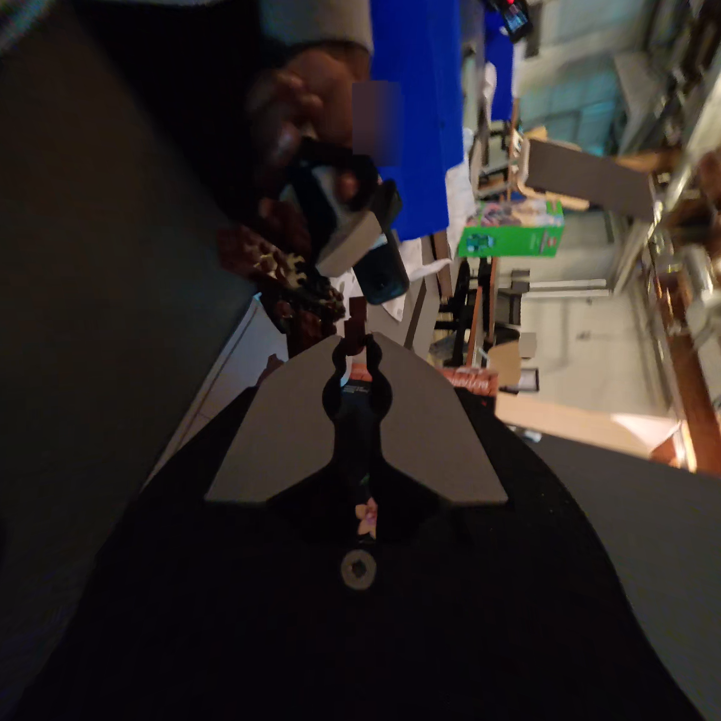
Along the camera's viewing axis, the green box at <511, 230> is 32.6 inches out.
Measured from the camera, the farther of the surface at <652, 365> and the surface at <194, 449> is the surface at <652, 365>.
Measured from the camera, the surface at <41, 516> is 5.7 inches away.
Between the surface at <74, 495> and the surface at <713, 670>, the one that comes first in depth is the surface at <74, 495>.
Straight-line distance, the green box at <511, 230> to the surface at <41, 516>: 38.8 inches.
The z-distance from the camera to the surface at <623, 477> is 14.8 inches.
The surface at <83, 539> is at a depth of 6.3 inches.
